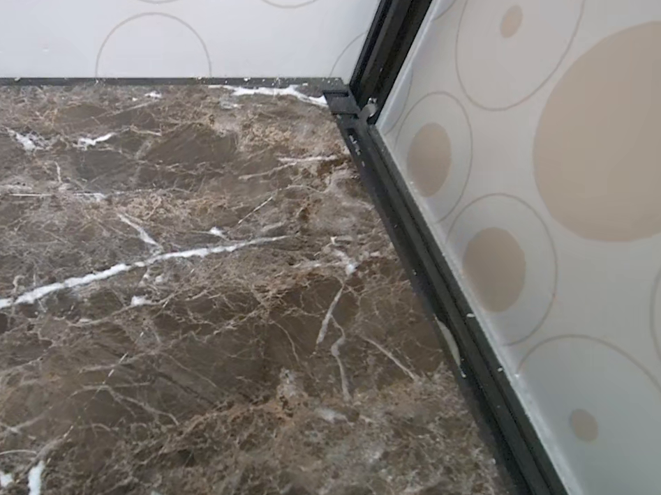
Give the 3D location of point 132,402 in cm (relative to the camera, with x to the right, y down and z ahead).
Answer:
(-10.0, 7.4, 21.8)

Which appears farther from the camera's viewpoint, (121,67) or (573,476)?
(121,67)

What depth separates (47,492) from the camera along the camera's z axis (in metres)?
0.180

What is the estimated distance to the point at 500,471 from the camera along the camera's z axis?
0.883 ft

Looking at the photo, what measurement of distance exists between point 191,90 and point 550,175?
26.3cm

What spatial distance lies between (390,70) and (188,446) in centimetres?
37.5

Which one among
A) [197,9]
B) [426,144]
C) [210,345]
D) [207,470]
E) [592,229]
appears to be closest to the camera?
[207,470]

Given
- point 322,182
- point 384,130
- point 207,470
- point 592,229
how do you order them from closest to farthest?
point 207,470 → point 592,229 → point 322,182 → point 384,130

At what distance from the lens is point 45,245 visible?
25.5cm

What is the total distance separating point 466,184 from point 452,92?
0.232ft

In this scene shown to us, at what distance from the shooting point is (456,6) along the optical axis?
16.52 inches

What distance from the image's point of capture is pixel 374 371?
10.92 inches

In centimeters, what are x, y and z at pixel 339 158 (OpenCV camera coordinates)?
(0.3, -6.3, 38.5)

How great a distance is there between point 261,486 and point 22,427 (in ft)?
0.392

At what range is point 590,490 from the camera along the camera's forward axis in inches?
12.54

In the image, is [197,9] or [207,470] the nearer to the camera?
[207,470]

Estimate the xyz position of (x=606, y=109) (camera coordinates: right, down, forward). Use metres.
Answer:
(0.146, -0.070, 0.323)

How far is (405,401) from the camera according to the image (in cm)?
27.2

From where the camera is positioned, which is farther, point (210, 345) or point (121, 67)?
point (121, 67)

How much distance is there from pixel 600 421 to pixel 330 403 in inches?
6.46

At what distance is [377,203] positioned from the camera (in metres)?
0.368

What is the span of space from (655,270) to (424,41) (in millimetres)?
249

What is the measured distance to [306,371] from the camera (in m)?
0.263
